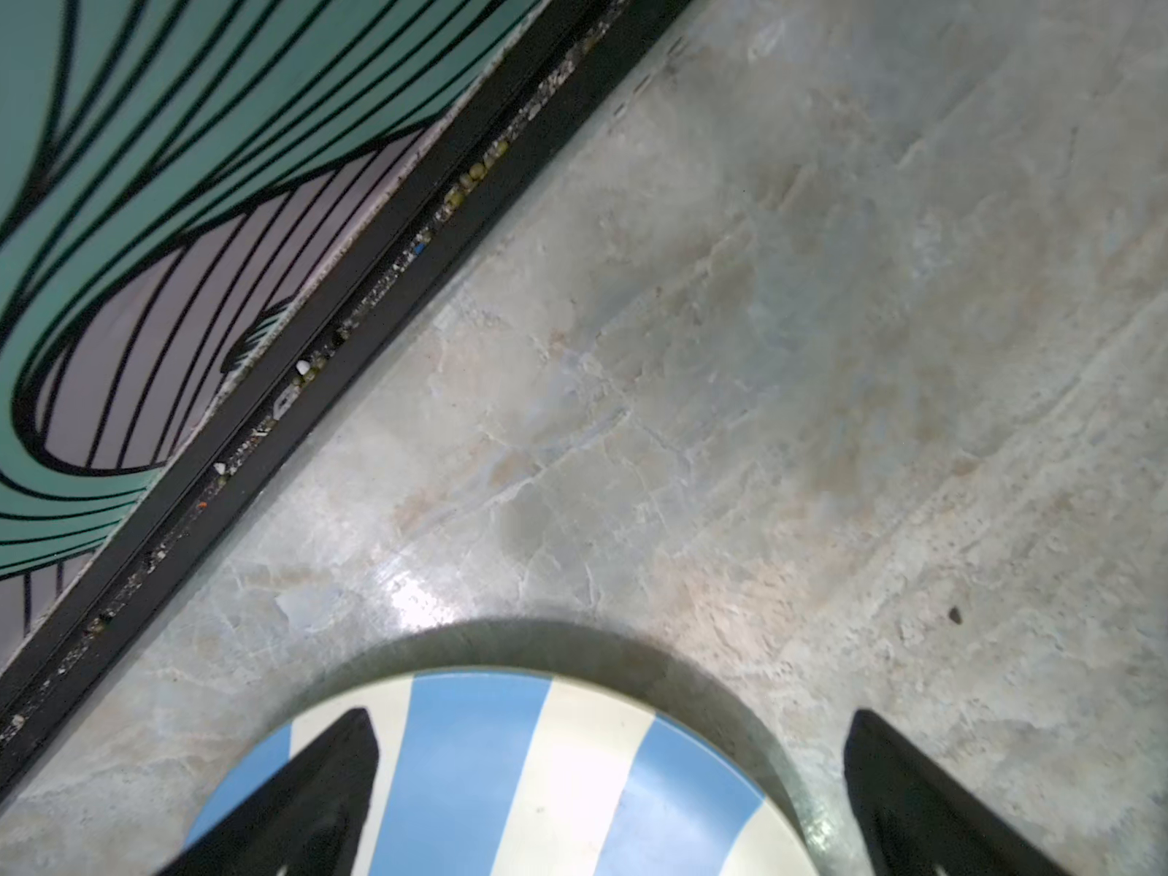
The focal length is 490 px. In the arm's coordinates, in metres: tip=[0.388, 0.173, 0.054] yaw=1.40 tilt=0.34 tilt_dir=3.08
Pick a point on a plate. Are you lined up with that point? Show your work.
Plate: pixel (533, 774)
Where the gripper would land: (615, 616)
Offset right in the picture ≈ -0.025 m
Offset up in the picture ≈ -0.048 m
Picture right, in the arm's axes = (cos(yaw), sin(yaw)) = (cos(1.40), sin(1.40)) = (0.170, 0.985)
Picture up, in the arm's axes = (-sin(yaw), cos(yaw)) = (-0.985, 0.170)
Move = offset right × picture right + offset up × picture up = -0.025 × (0.170, 0.985) + (-0.048) × (-0.985, 0.170) = (0.043, -0.033) m
New position = tip + move = (0.388, 0.173) + (0.043, -0.033) = (0.431, 0.140) m
Distance to move = √(0.043² + (-0.033)²) = 0.054 m
Lined up (within 0.02 m)? 0.054 ≥ 0.02, so no
